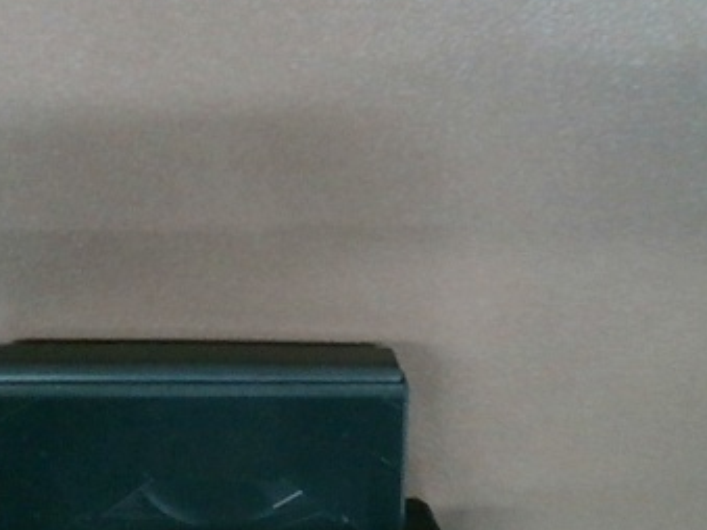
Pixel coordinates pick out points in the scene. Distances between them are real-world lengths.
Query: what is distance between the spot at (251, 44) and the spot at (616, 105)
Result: approximately 60 mm
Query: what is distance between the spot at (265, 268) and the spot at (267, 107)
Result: approximately 27 mm
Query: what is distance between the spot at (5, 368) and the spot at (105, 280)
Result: approximately 22 mm
